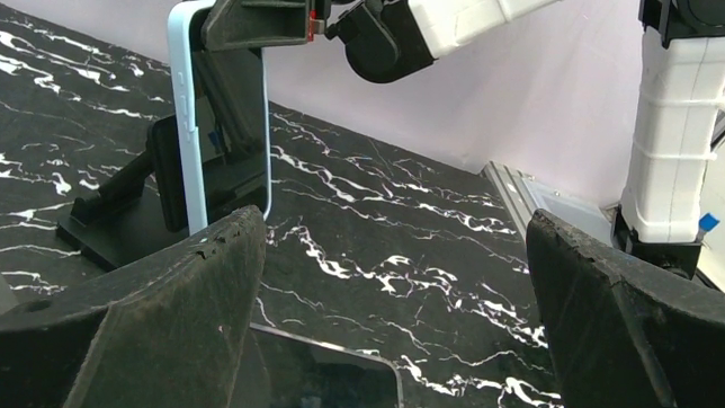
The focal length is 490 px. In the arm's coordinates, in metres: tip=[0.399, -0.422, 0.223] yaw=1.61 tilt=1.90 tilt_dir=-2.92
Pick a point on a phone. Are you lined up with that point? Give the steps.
Phone: pixel (213, 180)
Going straight down, the gripper lands: below the image
Offset right in the image ≈ -0.066 m
Offset up in the image ≈ 0.119 m
Image right, in the arm's axes = (cos(yaw), sin(yaw)) = (cos(1.61), sin(1.61)) = (-0.039, 0.999)
Image up, in the arm's axes = (-sin(yaw), cos(yaw)) = (-0.999, -0.039)
Move = offset right × image right + offset up × image up = -0.066 × (-0.039, 0.999) + 0.119 × (-0.999, -0.039) = (-0.116, -0.071) m
Target = tip + move = (0.399, -0.422) + (-0.116, -0.071) = (0.283, -0.493) m
Distance to move = √((-0.116)² + (-0.071)²) = 0.136 m
Lined up (within 0.02 m)? 0.136 ≥ 0.02, so no
